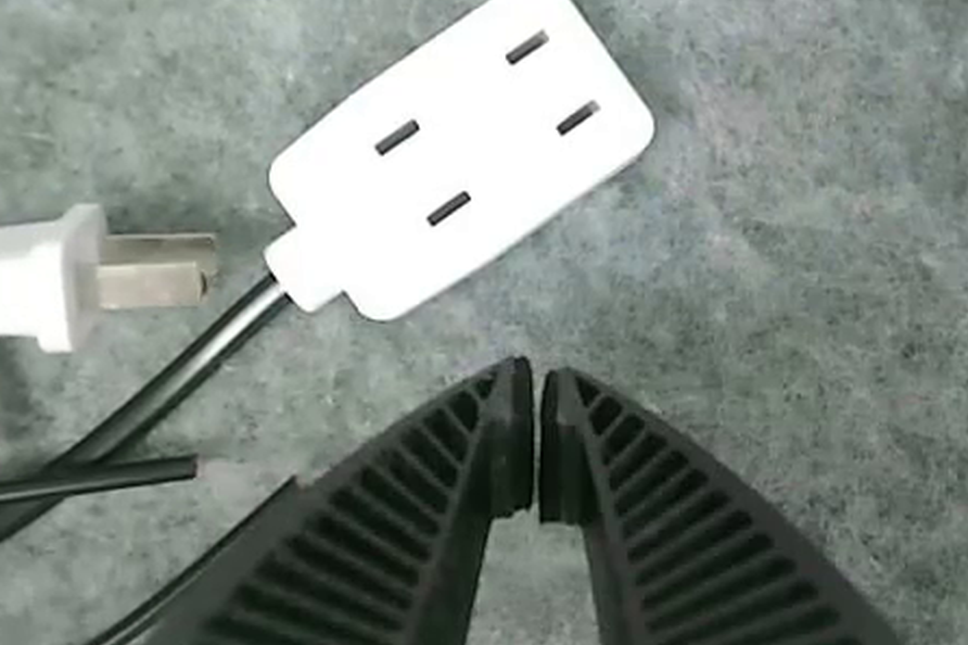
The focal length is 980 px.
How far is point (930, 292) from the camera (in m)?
0.166
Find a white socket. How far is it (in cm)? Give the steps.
Position in the image: (459, 148)
Opposite edges: (281, 276), (604, 49)
Apparent span = sqrt((604 - 281)^2 + (276 - 49)^2) = 395 px
Actual span ≈ 5.7 cm
Distance from the camera = focal length * actual span / apparent span = 980 * 5.7 / 395 = 14.1 cm
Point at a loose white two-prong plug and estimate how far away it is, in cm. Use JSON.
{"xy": [18, 287], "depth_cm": 12.8}
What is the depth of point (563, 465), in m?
0.117
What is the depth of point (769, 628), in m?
0.087
